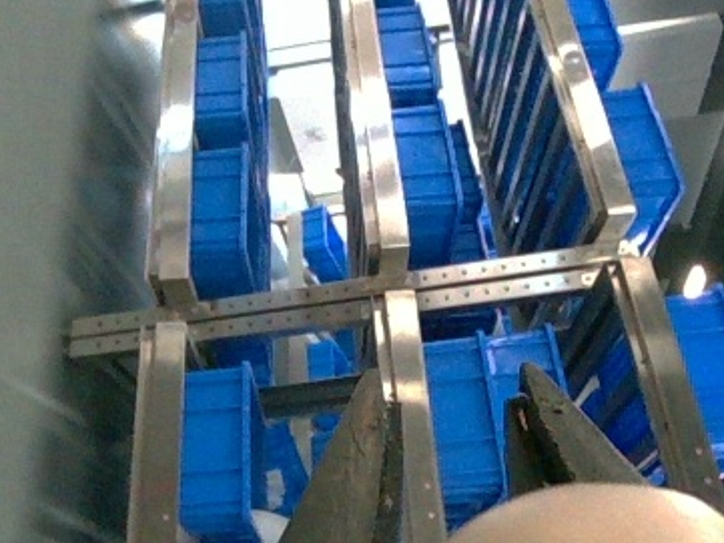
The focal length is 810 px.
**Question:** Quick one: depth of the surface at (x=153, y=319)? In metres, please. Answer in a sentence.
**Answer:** The surface at (x=153, y=319) has a depth from the camera of 2.056 m.

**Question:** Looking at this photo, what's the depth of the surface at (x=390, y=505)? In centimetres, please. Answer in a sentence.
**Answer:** Seen from the camera, the surface at (x=390, y=505) lies at a depth of 8.9 cm.

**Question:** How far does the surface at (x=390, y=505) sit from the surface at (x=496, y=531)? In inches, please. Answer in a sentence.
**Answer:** The 3D distance between the surface at (x=496, y=531) and the surface at (x=390, y=505) comes to 0.6 in.

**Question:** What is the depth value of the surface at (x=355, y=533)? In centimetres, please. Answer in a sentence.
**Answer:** The distance between the lens and the surface at (x=355, y=533) is 8.0 cm.

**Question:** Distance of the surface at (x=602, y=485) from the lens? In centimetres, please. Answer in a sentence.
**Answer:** Looking through the camera, the surface at (x=602, y=485) is about 7.9 cm away.

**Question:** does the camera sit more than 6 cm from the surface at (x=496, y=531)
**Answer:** Yep.

